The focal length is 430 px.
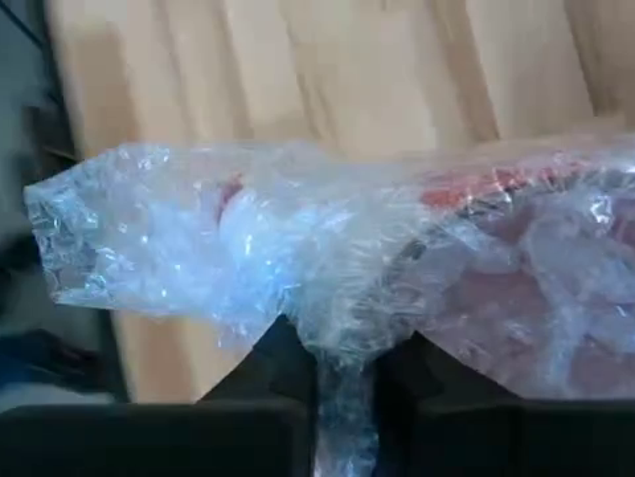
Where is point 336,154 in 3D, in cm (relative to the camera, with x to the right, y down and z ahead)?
(1.4, -6.4, 32.8)

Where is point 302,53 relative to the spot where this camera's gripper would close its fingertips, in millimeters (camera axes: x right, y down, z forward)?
(-17, -162, 223)

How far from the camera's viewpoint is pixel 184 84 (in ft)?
1.097

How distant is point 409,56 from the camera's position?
1.082 ft

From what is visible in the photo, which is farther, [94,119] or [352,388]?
[94,119]

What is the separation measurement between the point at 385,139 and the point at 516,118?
0.098 m

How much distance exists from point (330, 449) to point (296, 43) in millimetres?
317

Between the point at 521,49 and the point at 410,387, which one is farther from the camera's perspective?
the point at 521,49

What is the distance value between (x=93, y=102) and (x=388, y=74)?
0.236 m

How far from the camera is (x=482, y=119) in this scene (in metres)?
0.327

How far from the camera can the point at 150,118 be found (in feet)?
1.097

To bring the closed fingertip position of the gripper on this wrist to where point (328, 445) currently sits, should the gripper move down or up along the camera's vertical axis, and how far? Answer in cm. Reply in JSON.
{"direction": "down", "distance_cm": 2.0}

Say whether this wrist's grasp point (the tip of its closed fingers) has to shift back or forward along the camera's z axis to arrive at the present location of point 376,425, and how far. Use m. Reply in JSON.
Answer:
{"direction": "back", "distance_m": 0.034}

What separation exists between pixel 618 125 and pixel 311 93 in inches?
8.96

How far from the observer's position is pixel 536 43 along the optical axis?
0.328m

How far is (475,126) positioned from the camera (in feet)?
1.073

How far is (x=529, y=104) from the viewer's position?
0.326 m

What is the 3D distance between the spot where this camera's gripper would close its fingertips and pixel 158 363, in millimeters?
265

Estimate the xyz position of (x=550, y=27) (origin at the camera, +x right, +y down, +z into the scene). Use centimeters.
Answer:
(17.4, -15.8, 32.8)

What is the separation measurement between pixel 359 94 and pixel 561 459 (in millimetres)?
321

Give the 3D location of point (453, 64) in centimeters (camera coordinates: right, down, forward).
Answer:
(10.2, -13.2, 32.9)

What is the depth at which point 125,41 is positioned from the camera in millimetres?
337

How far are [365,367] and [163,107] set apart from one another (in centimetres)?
31.6

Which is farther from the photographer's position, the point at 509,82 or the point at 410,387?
the point at 509,82

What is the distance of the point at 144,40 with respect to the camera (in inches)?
13.26
